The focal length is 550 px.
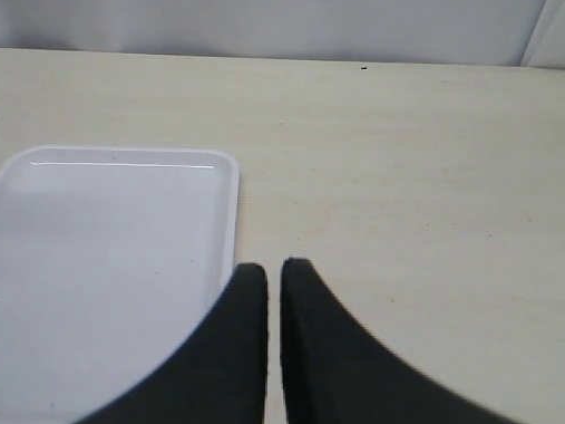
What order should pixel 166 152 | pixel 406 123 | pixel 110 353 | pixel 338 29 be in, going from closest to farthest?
pixel 110 353 → pixel 166 152 → pixel 406 123 → pixel 338 29

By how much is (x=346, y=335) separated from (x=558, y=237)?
405mm

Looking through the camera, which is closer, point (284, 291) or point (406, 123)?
point (284, 291)

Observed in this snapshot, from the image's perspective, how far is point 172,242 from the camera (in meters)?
0.408

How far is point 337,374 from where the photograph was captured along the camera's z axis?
0.239 feet

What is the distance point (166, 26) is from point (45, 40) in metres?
0.163

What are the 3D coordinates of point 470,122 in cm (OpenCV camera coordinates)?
(19.3, -9.3, 57.3)

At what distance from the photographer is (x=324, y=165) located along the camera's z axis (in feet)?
1.640

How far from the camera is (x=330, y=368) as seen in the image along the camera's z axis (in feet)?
0.244

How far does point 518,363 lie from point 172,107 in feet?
1.308

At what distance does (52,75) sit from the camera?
62.5 cm

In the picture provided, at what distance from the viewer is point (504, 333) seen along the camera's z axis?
1.188 feet

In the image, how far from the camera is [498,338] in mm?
358

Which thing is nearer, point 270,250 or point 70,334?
point 70,334

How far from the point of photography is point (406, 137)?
1.785 feet

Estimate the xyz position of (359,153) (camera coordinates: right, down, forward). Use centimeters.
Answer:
(7.2, -5.5, 51.9)

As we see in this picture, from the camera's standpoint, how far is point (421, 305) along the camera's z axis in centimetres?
37.5

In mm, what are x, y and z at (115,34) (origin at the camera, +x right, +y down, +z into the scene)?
(-212, -226, 677)

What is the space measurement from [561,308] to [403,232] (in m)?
0.113

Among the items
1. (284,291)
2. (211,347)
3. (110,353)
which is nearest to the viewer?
(211,347)

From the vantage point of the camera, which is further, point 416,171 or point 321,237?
point 416,171

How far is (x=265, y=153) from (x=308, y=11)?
237 mm

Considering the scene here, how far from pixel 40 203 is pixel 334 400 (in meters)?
0.422
